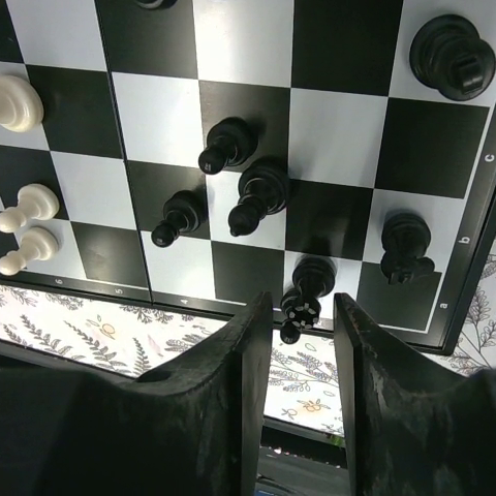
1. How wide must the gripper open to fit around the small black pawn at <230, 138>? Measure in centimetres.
Approximately 1.6 centimetres
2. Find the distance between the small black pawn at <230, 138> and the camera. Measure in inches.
Approximately 5.4 inches
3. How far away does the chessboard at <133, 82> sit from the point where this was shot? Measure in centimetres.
Approximately 13.9 centimetres
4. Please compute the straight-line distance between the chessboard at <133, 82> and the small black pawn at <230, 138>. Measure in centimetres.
Approximately 4.0 centimetres
